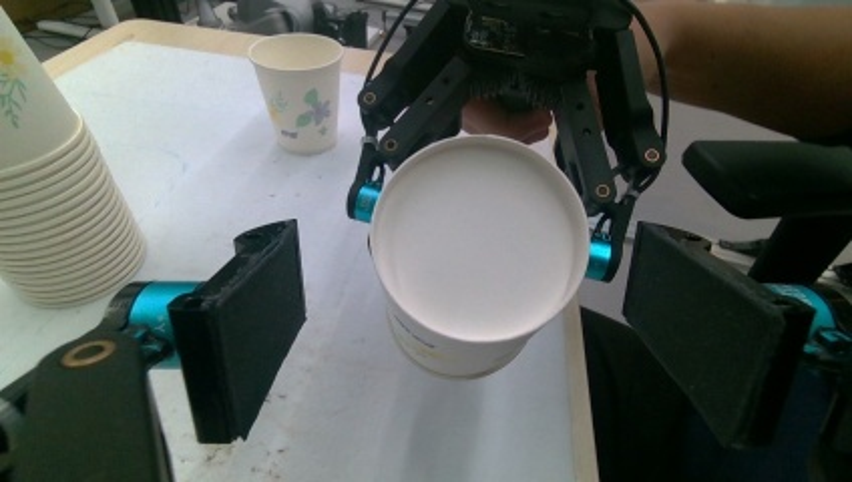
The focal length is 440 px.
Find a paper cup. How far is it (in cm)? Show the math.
Pixel: (481, 225)
Opposite edges: (394, 174), (543, 323)
Size in the image = √((543 − 394)² + (323 − 174)²) = 211 px
True size ≈ 6.2 cm
Distance = focal length × true size ÷ size in the image = 440 × 6.2 ÷ 211 = 12.9 cm
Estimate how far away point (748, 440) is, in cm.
6.9
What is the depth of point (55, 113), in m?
0.210
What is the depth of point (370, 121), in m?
0.175
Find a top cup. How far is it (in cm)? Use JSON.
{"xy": [39, 121], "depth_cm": 20.2}
